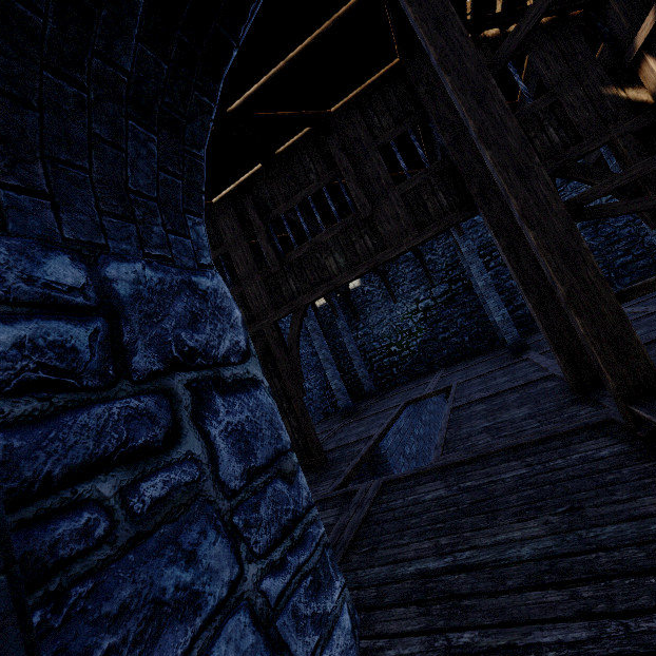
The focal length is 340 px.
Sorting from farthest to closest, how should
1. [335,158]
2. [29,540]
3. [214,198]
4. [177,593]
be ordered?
[214,198] → [335,158] → [177,593] → [29,540]

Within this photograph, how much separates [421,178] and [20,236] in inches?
218

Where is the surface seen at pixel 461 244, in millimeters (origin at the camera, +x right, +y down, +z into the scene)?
(4331, -2706, 10881)

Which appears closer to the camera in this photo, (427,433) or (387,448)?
(387,448)

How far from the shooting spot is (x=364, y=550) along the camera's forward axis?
9.97 ft

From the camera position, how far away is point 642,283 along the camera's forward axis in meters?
2.90

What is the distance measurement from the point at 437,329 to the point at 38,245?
1687 centimetres

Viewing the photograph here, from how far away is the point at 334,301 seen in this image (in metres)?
16.2

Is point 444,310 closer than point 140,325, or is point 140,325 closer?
point 140,325

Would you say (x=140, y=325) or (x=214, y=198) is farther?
(x=214, y=198)

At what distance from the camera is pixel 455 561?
237 centimetres

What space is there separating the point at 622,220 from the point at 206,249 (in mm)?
17676

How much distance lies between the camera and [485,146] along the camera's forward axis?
328cm

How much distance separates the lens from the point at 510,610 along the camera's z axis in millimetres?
1810

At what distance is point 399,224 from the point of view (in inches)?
224

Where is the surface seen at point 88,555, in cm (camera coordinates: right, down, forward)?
(-66, 63, 93)

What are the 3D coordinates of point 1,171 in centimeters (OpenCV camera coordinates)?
(-110, -53, 115)

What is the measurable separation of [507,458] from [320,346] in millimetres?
9550

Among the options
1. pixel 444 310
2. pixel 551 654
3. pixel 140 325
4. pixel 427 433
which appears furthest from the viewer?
pixel 444 310

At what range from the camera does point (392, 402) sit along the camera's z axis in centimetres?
1161

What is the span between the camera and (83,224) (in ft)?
4.46

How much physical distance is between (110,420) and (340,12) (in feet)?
18.8

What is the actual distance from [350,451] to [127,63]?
22.3 feet
